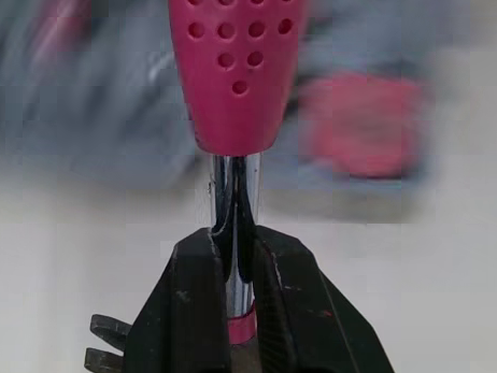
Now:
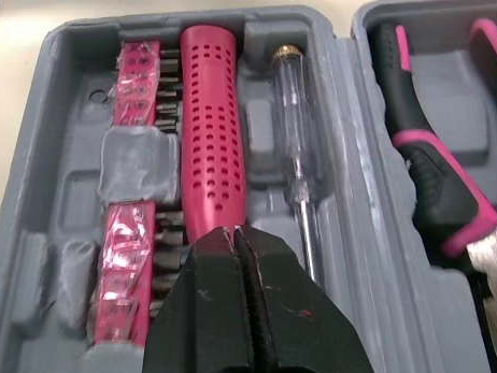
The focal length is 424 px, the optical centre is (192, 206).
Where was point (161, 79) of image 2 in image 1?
out of view
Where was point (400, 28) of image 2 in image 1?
out of view
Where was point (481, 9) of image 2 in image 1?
out of view
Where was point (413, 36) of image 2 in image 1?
out of view
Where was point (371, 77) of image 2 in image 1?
out of view
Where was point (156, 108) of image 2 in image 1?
out of view
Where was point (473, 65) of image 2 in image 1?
out of view
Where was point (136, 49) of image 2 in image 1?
out of view
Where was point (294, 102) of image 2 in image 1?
out of view
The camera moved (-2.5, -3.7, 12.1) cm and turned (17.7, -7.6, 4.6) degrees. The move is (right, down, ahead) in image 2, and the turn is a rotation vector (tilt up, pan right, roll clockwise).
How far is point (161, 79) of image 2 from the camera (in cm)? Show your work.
Match in image 1: out of view, so can't triangulate
Depth by eye ≈ 17.1 cm
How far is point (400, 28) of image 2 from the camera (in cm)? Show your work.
Match in image 1: out of view, so can't triangulate
Depth by eye ≈ 16.5 cm
